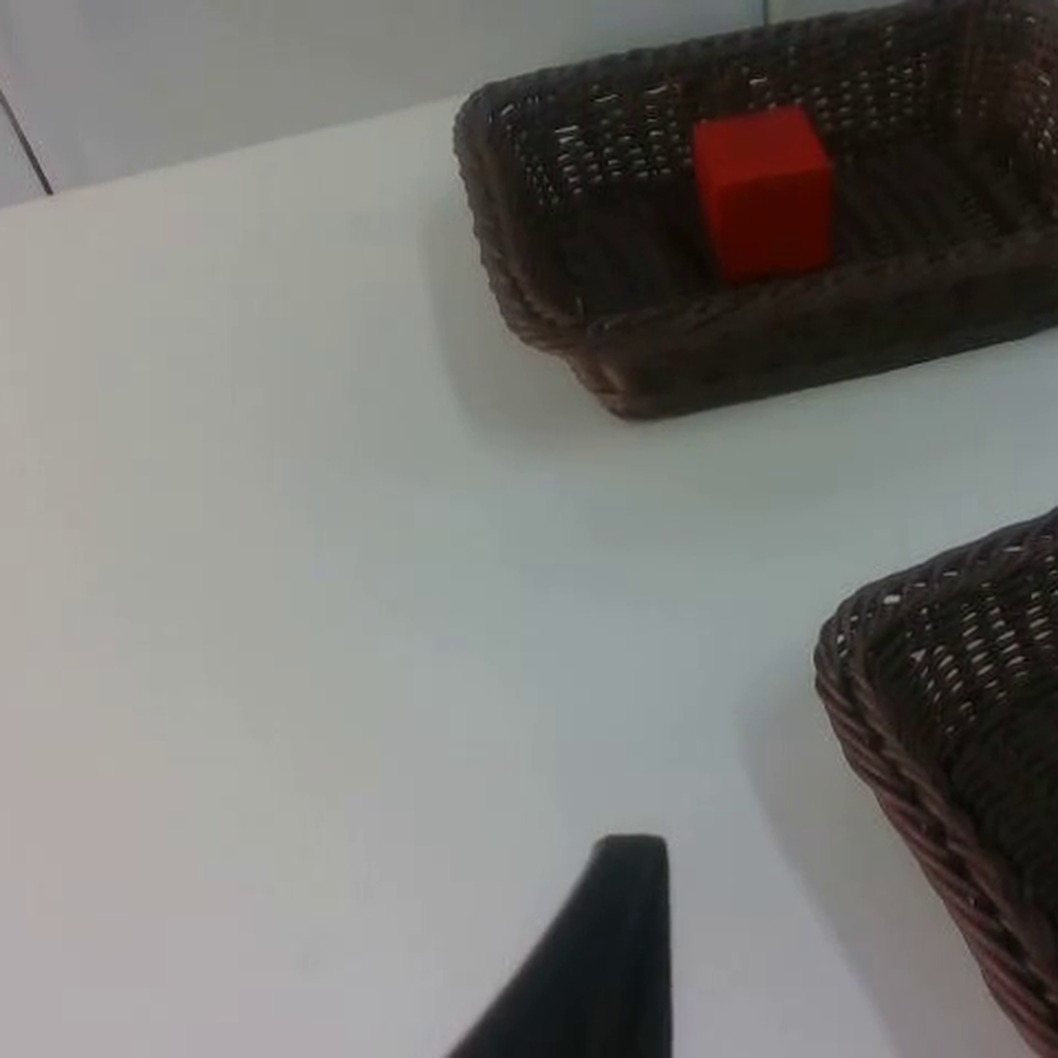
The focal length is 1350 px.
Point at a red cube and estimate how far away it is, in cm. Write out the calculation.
Location: (763, 192)
Edges: (702, 207), (832, 182)
Apparent span = √((832 − 702)² + (207 − 182)²) = 132 px
True span ≈ 5.5 cm
Depth = focal length × true span / apparent span = 1350 × 5.5 / 132 = 56.2 cm
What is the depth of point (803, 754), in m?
0.457
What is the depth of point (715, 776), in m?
0.454
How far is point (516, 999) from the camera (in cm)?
8.5
